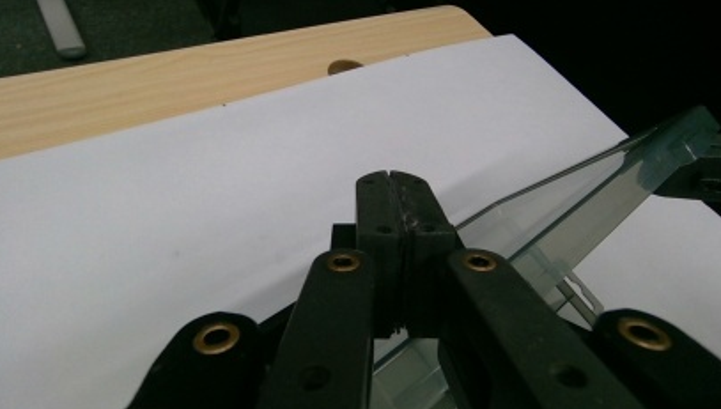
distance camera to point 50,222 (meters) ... 0.23
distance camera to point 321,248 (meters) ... 0.27
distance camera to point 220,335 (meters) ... 0.06
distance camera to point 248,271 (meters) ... 0.25
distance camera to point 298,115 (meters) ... 0.33
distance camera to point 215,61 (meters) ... 0.37
